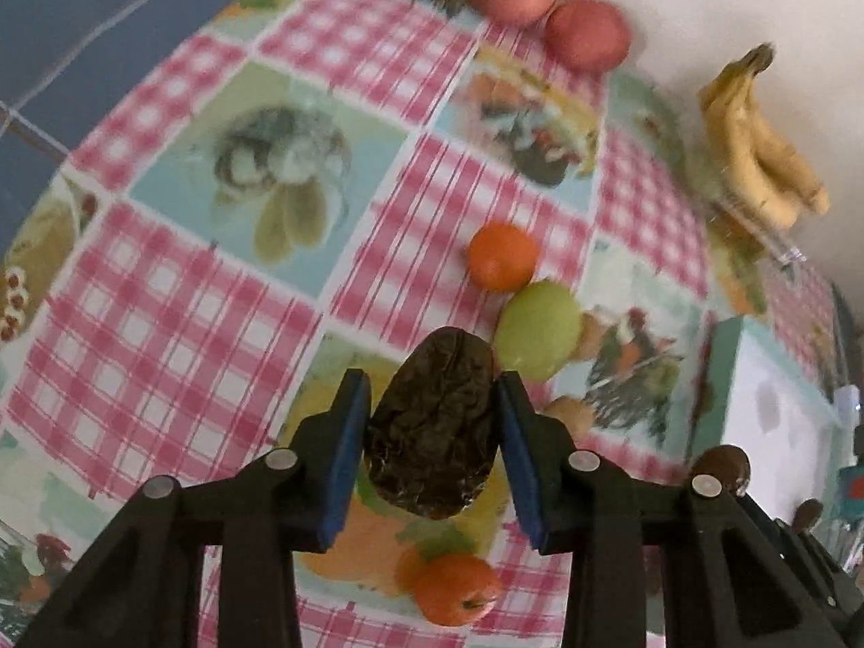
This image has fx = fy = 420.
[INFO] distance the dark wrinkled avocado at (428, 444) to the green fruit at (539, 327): 10cm
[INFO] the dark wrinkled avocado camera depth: 10cm
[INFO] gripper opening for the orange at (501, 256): 4cm
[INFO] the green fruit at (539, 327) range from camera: 19cm
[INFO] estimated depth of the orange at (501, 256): 20cm
